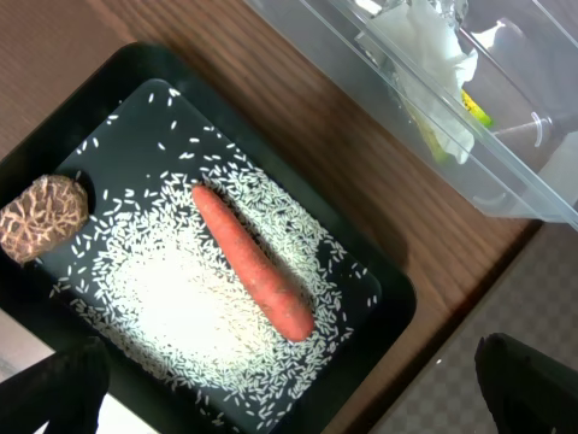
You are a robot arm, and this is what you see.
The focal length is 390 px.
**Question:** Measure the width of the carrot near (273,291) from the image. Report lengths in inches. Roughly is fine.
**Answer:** The carrot near (273,291): about 1 in.

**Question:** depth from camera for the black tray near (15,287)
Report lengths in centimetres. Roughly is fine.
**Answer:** About 26 cm.

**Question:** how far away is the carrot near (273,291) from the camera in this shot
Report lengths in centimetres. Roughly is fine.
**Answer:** I'd estimate 28 cm.

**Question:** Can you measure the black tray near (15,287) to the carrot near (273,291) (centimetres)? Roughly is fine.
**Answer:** About 18 cm, straight-line.

